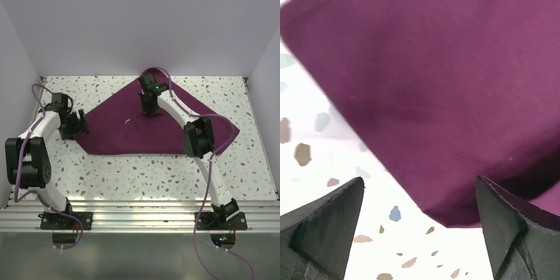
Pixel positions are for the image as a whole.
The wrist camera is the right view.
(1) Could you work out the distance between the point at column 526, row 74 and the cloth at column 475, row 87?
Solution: 4.7 centimetres.
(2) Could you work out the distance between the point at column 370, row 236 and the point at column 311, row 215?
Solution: 16.4 centimetres.
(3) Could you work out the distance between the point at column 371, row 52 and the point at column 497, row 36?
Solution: 9.4 centimetres.
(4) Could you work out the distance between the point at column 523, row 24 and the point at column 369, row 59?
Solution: 11.7 centimetres.
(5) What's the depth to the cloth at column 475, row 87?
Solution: 18.2 centimetres.
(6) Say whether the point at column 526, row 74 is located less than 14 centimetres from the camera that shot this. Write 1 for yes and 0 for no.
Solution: 0
